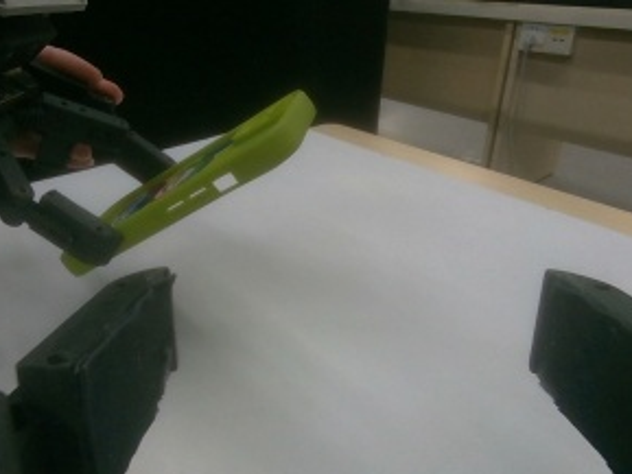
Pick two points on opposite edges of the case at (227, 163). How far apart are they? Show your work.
Physical span ≈ 11.3 cm
Opposite edges: (119, 231), (314, 110)
Apparent span = √((314 - 119)² + (231 - 110)²) = 229 px
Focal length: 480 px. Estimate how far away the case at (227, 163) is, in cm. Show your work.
Depth = focal length · physical span / apparent span = 480 · 11.3 / 229 = 23.7 cm
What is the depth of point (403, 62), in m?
1.909
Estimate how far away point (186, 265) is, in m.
0.363
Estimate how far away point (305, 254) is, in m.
0.374
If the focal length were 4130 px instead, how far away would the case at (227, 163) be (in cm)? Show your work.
Depth = focal length · physical span / apparent span = 4130 · 11.3 / 229 = 203.8 cm
